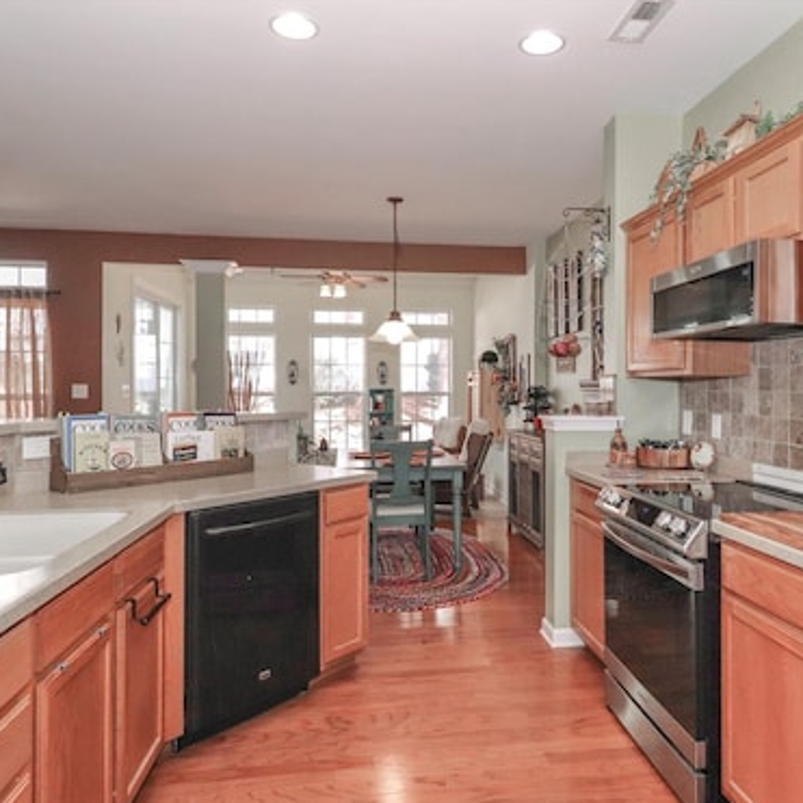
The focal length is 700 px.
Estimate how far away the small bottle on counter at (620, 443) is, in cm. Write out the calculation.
Edges: (617, 426), (628, 464)
True size ≈ 18.6 cm
Apparent size = √((628 − 617)² + (464 − 426)²) = 40 px
Depth = focal length × true size / apparent size = 700 × 18.6 / 40 = 325.5 cm
